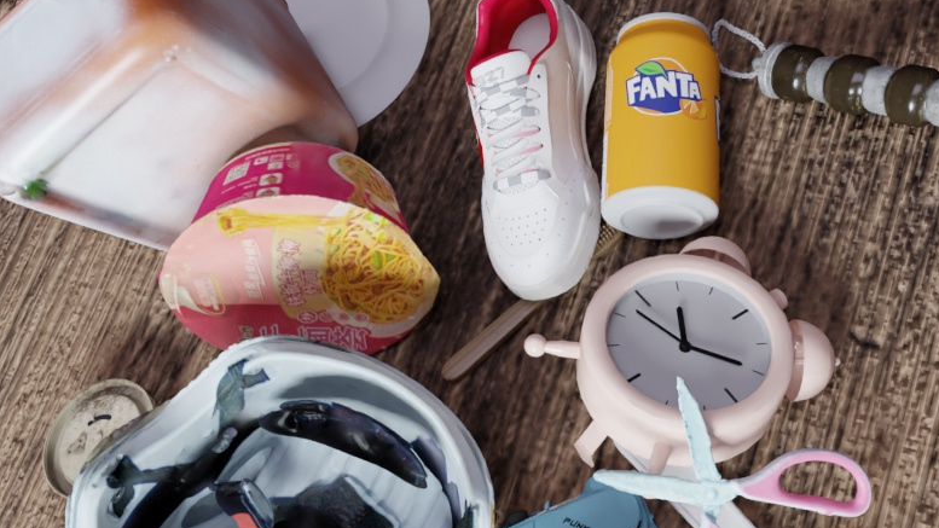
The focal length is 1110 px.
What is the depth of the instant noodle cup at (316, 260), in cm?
77.3
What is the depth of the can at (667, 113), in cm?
76.3
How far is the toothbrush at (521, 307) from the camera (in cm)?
78.3
